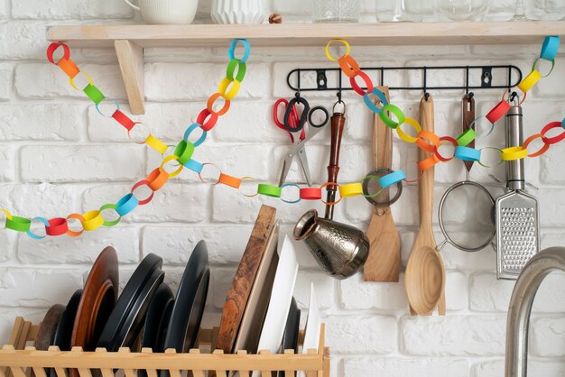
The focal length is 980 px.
What does the cheese grater seen at (514,210) measure across (meters)?
Width-wise, the cheese grater seen at (514,210) comes in at 0.06 meters.
Is the metal strainer seen at (467,203) small enough across to fit a 0.05 meters opening? (Y/N)
N
What's the end-to-end length of the wooden cooking utensil seen at (424,243) (meters)?
In the real world, the longest dimension of the wooden cooking utensil seen at (424,243) is about 0.30 meters.
Check the length of the metal strainer seen at (467,203). (in meters)
The physical length of the metal strainer seen at (467,203) comes to roughly 0.22 meters.
